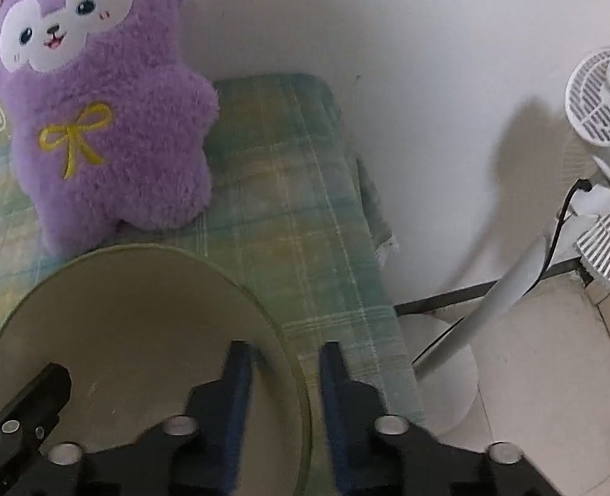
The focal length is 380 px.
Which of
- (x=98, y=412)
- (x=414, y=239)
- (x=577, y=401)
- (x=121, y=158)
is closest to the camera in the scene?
(x=98, y=412)

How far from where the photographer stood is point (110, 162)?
171 mm

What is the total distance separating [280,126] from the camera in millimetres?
260

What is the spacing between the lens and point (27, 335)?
0.12m

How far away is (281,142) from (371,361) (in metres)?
0.16

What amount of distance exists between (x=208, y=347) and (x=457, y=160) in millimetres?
421

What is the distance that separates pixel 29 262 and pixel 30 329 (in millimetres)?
126

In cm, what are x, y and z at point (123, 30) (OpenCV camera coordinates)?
(-9.3, -11.5, 15.7)

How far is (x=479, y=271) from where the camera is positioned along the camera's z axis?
0.79 m

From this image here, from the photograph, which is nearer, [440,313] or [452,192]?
[452,192]

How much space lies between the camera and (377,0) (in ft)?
0.86

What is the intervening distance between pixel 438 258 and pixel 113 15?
649 mm

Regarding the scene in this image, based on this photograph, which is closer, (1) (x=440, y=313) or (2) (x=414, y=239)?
(2) (x=414, y=239)

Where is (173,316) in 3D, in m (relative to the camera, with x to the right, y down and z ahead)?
(-0.052, 0.027, 0.143)

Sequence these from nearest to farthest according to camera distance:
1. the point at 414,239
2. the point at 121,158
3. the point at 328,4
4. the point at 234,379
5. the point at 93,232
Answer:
1. the point at 234,379
2. the point at 121,158
3. the point at 93,232
4. the point at 328,4
5. the point at 414,239

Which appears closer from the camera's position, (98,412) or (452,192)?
(98,412)

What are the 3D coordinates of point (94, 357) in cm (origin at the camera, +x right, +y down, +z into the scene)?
(-9.1, 4.7, 14.0)

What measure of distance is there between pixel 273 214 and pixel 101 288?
0.11 meters

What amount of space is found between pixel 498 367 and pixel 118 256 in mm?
975

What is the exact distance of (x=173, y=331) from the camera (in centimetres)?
14.6

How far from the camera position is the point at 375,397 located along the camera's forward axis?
0.303ft

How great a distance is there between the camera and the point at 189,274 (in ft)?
0.43

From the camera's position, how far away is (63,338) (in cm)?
12.9
